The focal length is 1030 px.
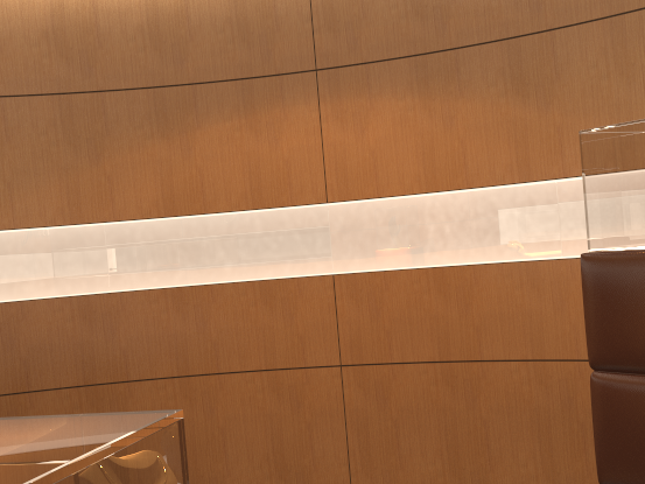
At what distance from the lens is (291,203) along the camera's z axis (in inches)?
231

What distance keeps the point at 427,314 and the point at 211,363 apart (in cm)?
128

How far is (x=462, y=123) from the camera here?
5513mm

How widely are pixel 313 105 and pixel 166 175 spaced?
3.05 ft

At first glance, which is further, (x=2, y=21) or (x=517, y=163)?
(x=2, y=21)

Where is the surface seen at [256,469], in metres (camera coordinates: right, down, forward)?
(-0.38, 1.31, 5.90)

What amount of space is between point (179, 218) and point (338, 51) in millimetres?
1306

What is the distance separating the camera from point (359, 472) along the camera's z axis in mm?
5790

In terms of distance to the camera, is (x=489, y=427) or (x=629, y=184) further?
(x=489, y=427)

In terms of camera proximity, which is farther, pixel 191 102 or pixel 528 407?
pixel 191 102

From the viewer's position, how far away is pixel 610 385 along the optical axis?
4.18 metres

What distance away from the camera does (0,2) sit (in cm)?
579

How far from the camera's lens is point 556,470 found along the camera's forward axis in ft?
17.4

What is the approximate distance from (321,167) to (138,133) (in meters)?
1.07

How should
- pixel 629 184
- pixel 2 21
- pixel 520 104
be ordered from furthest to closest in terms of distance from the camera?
pixel 2 21 → pixel 520 104 → pixel 629 184

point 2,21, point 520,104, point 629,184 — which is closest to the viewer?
point 629,184

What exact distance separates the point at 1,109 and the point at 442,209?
2513 mm

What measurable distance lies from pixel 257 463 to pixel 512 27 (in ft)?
9.13

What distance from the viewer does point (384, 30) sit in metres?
5.68

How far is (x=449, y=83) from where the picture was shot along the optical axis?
5537 mm

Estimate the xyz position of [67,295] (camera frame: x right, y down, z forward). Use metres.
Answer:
(-1.45, 0.30, 5.85)

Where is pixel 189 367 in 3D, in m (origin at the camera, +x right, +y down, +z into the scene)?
(-0.76, 0.72, 5.92)

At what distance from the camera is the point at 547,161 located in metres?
5.26
